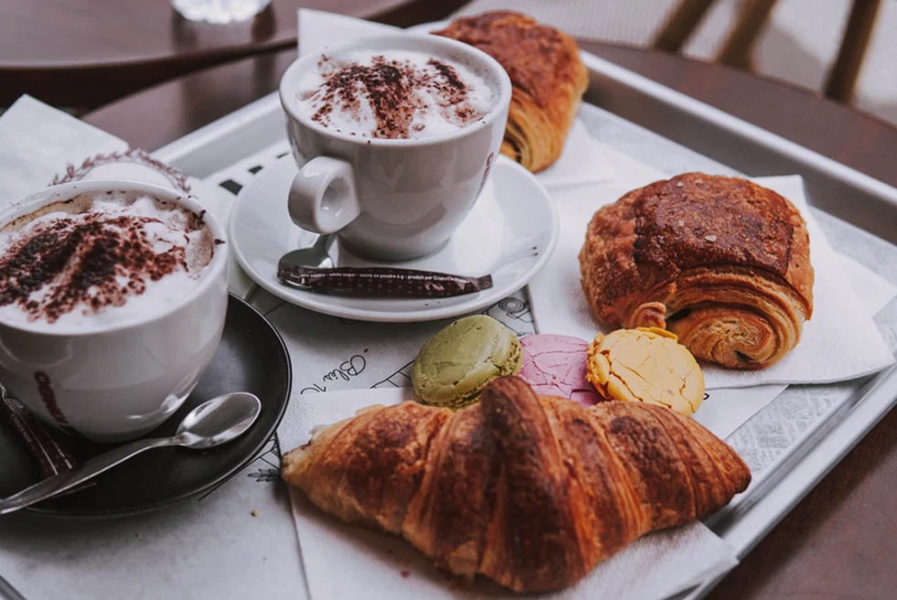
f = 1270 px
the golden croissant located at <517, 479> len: 6.2 inches.
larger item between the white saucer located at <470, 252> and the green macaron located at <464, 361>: The white saucer.
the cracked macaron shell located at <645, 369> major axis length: 1.9 inches.
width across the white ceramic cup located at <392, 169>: 4.0 inches.
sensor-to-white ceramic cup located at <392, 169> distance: 20.0 inches.
